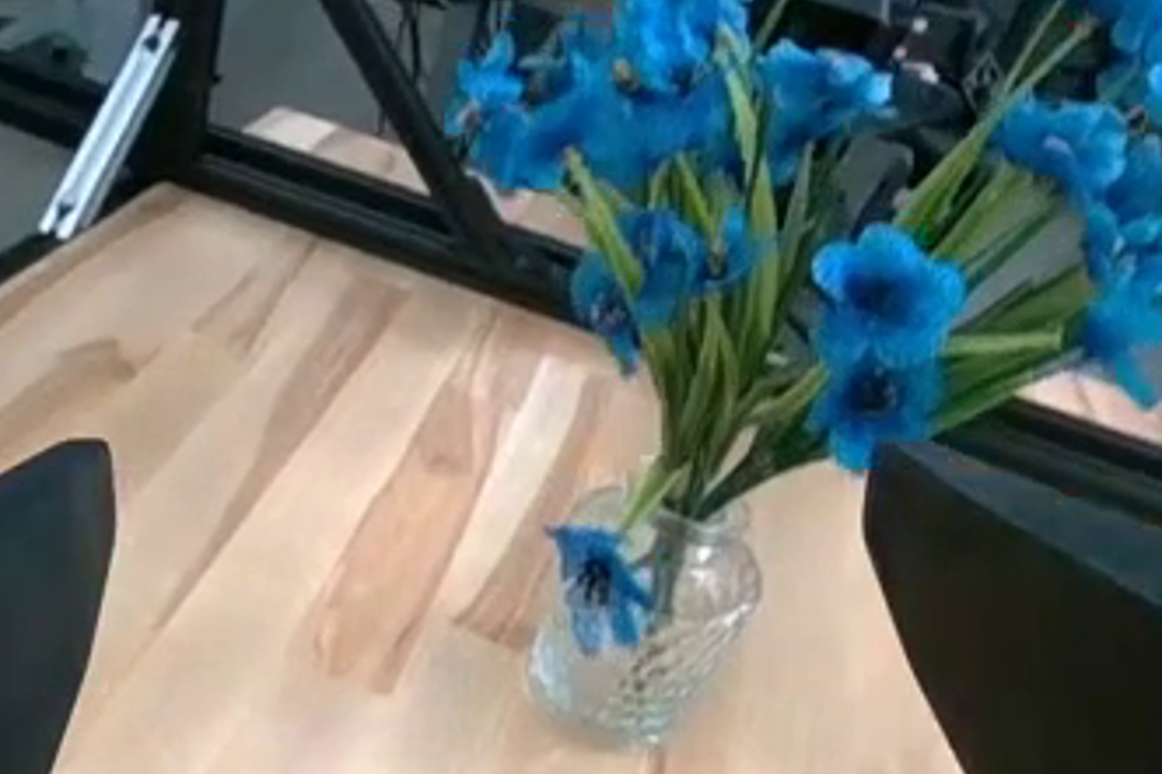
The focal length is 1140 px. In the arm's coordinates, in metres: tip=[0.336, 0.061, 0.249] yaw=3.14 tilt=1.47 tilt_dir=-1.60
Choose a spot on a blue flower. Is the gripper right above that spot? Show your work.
Blue flower: at (894, 295)
Spot straight below the gripper: below the picture
Gap right in the picture ≈ 0.110 m
Gap up in the picture ≈ 0.148 m
Picture right, in the arm's axes = (cos(yaw), sin(yaw)) = (cos(3.14), sin(3.14)) = (-1.000, 0.002)
Picture up, in the arm's axes = (-sin(yaw), cos(yaw)) = (-0.002, -1.000)
Move = gap right × picture right + gap up × picture up = 0.110 × (-1.000, 0.002) + 0.148 × (-0.002, -1.000) = (-0.110, -0.148) m
New position = tip + move = (0.336, 0.061) + (-0.110, -0.148) = (0.226, -0.087) m
Length of the move = √((-0.110)² + (-0.148)²) = 0.184 m
Lined up (within 0.02 m)? 0.184 ≥ 0.02, so no
